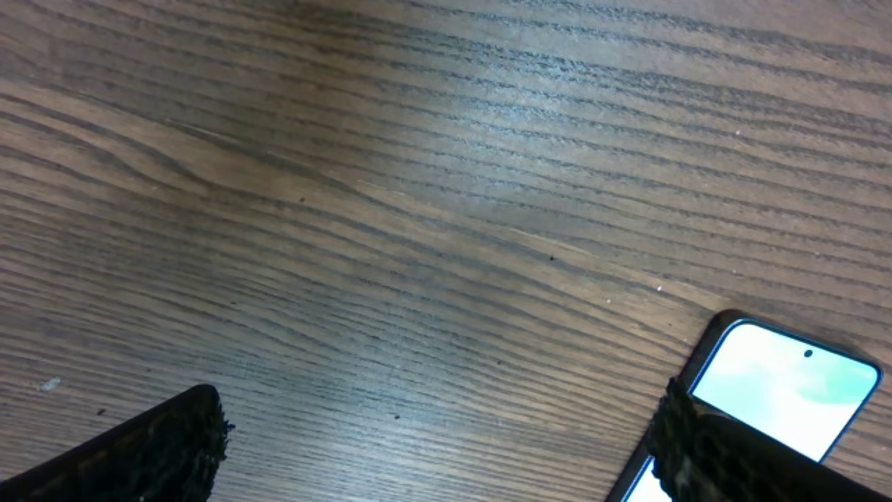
Prompt: The phone at (785,382) closer than 300 millimeters to the fingertips?
Response: yes

